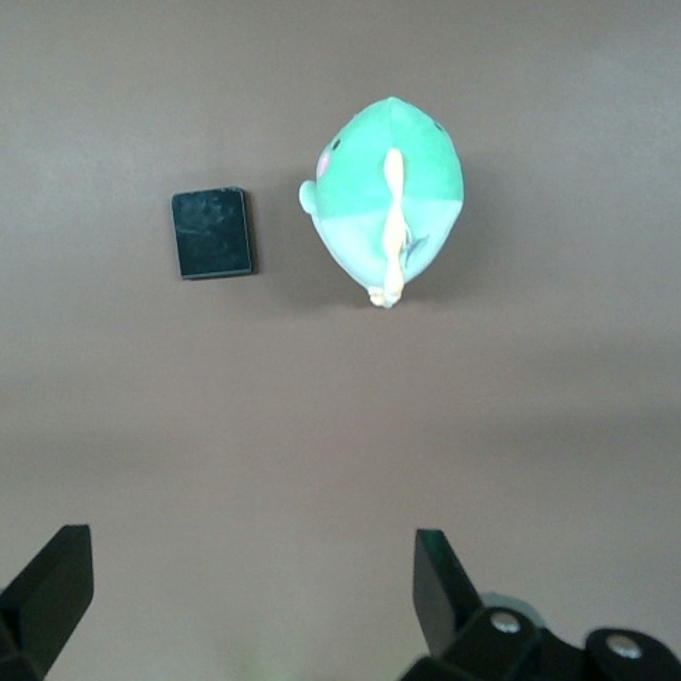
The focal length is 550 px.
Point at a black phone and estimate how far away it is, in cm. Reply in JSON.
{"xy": [210, 216], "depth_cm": 53.2}
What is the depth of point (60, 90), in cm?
53.7
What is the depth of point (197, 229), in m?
0.54
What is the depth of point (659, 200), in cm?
49.8
